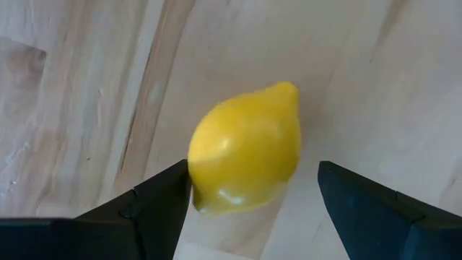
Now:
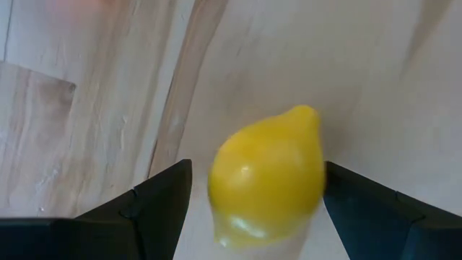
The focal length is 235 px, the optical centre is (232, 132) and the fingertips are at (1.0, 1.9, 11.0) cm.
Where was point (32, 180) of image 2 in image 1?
[2, 153]
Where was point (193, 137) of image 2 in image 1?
[173, 110]
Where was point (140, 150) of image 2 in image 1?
[118, 122]
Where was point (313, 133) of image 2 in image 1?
[292, 110]
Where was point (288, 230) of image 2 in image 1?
[265, 197]
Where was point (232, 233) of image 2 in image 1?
[211, 201]
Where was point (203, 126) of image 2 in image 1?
[182, 98]
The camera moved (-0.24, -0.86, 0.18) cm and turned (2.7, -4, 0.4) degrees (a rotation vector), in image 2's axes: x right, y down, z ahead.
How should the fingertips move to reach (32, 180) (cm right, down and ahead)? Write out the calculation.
In image 1: (2, 153)
Lens distortion: small
With the camera's turn undone = (2, 153) rotated by (-2.7, 4, -0.4) degrees = (31, 164)
Parallax in y = 164 - 180 = -16 px
Pixels from centre = 164 - 132 = 32 px
Depth = (focal length · move down - pixels from centre · move ahead) / parallax = (235 · (-0.86) - 32 · 0.18) / (-16) = (-202.1 - 5.76) / (-16) = -207.86 / (-16) = 13.0 cm
Right of the camera = (x - centre x) · depth / focal length = (32 - 232) · 13.0 / 235 = -11.1 cm
Down from the camera = (y - centre y) · depth / focal length = (180 - 132) · 13.0 / 235 = 2.7 cm
Offset = (right, down, depth) - fingertips = (-11.1, 2.7, 13.0) - (1.0, 1.9, 11.0) = (-12.1, 0.8, 2.0) cm
Between the fingers? no
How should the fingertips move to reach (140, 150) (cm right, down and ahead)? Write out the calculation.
In image 1: (118, 122)
Lens distortion: small
With the camera's turn undone = (118, 122) rotated by (-2.7, 4, -0.4) degrees = (138, 134)
Parallax in y = 134 - 150 = -16 px
Pixels from centre = 134 - 132 = 2 px
Depth = (focal length · move down - pixels from centre · move ahead) / parallax = (235 · (-0.86) - 2 · 0.18) / (-16) = (-202.1 - 0.36) / (-16) = -202.46 / (-16) = 12.7 cm
Right of the camera = (x - centre x) · depth / focal length = (140 - 232) · 12.7 / 235 = -5.0 cm
Down from the camera = (y - centre y) · depth / focal length = (150 - 132) · 12.7 / 235 = 1.0 cm
Offset = (right, down, depth) - fingertips = (-5.0, 1.0, 12.7) - (1.0, 1.9, 11.0) = (-6.0, -0.9, 1.7) cm
Between the fingers? no
